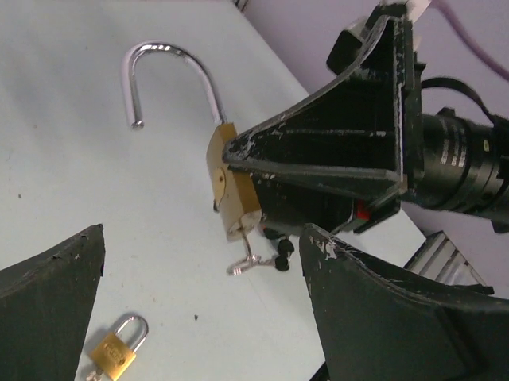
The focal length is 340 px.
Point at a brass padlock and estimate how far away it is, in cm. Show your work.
Pixel: (235, 198)
Opposite edges: (214, 133), (246, 233)
Apparent size = sqrt((246 - 214)**2 + (233 - 133)**2) = 105 px
True size ~ 5.9 cm
Depth = focal length * true size / apparent size = 340 * 5.9 / 105 = 19.1 cm
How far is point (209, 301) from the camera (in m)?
0.421
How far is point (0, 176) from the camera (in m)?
0.387
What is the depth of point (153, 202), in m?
0.457
